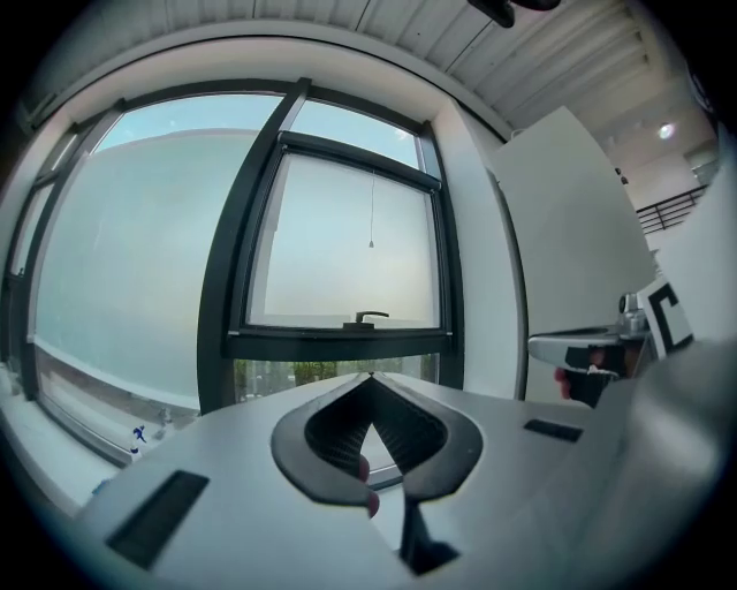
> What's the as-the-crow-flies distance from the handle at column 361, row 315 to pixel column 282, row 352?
Approx. 11.8 inches
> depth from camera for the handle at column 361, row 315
Approx. 25.4 inches
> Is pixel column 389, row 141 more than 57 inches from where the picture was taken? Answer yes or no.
No
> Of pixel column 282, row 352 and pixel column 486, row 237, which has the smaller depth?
Pixel column 282, row 352
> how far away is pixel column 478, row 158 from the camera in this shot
Approx. 25.5 inches
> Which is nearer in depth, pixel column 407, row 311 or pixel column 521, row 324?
Pixel column 521, row 324
